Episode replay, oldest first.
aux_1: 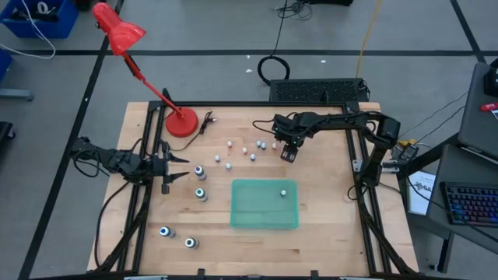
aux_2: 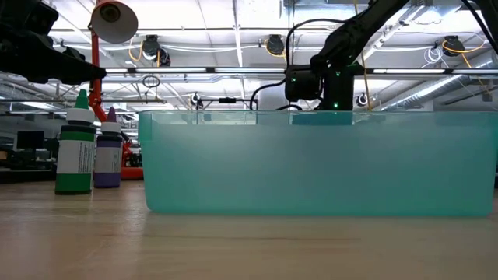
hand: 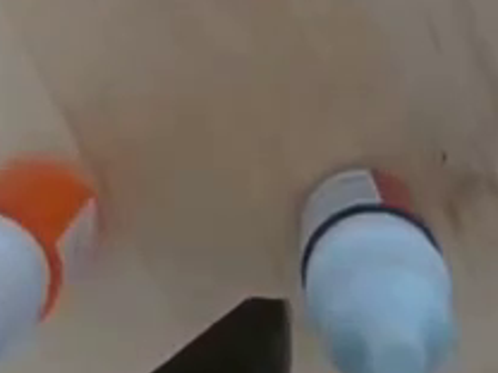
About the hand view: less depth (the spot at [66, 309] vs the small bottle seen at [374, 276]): small bottle seen at [374, 276]
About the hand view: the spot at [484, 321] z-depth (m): 0.12
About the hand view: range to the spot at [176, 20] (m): 0.11
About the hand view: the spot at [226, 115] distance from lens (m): 0.11
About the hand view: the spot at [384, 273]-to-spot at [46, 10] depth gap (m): 0.03
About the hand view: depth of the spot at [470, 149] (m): 0.11
